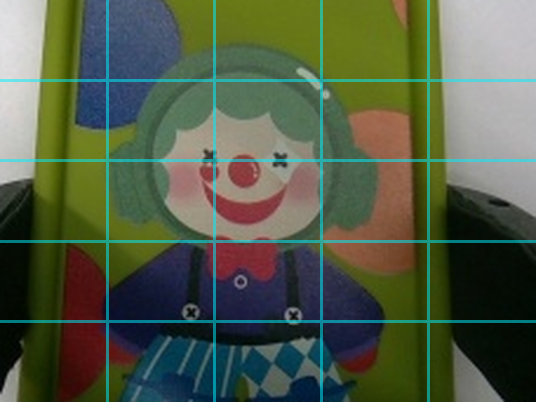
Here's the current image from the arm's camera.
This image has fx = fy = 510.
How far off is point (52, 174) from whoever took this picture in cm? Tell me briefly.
I'd estimate 7.7 centimeters.
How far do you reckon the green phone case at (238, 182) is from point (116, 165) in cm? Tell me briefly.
I'd say 2.0 centimeters.
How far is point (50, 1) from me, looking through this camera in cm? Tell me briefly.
About 7.9 centimeters.
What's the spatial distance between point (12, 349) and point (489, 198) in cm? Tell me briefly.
Close to 7.7 centimeters.
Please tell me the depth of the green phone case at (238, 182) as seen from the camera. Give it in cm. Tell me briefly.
8.2 centimeters or so.
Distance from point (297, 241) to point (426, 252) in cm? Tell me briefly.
Roughly 2.0 centimeters in a straight line.
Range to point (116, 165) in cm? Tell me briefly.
About 7.9 centimeters from the camera.
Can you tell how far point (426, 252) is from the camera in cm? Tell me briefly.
The depth is 8.5 centimeters.
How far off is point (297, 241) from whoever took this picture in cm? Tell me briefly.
Approximately 8.3 centimeters.
